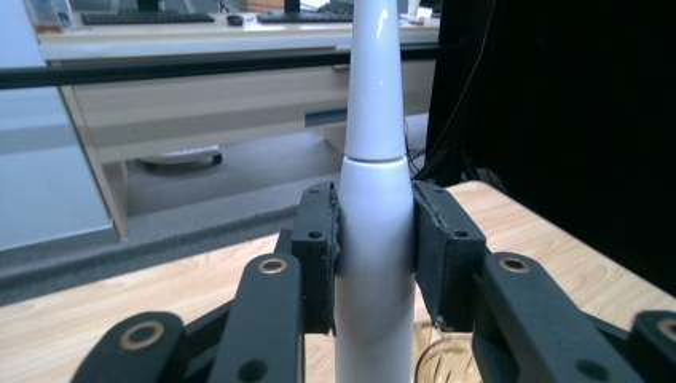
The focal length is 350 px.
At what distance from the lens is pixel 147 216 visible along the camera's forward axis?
4.621 ft

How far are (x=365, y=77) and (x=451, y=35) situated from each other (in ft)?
4.363

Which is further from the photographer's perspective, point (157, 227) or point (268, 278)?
point (157, 227)

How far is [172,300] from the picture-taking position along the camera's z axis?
1.243 ft

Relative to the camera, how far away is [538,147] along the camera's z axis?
1.240 meters

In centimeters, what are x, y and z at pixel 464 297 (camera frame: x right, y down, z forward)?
(2.8, 2.4, 7.8)

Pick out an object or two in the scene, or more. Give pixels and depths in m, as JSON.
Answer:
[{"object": "toothbrush", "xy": [375, 240], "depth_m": 0.090}]

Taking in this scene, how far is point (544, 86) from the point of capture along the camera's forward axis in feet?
3.860

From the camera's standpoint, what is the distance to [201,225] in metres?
1.373

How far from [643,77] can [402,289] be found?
118.0cm

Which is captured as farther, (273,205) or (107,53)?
(273,205)

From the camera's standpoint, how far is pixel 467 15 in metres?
1.212

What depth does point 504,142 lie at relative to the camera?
1375 millimetres

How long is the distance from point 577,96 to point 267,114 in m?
1.068

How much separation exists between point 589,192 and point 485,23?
2.157 ft

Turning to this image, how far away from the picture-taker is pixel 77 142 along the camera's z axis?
109.3 cm

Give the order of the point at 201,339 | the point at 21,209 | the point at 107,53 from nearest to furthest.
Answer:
the point at 201,339 < the point at 107,53 < the point at 21,209

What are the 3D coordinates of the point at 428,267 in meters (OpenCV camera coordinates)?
(0.023, 0.019, 0.088)
